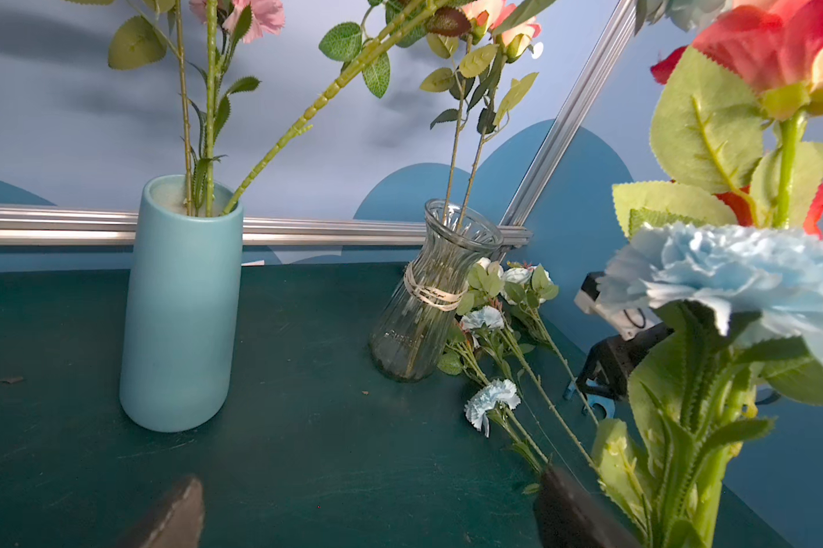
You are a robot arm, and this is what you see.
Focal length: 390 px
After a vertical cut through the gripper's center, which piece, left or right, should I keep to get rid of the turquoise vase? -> right
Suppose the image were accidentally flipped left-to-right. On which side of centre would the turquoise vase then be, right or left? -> right
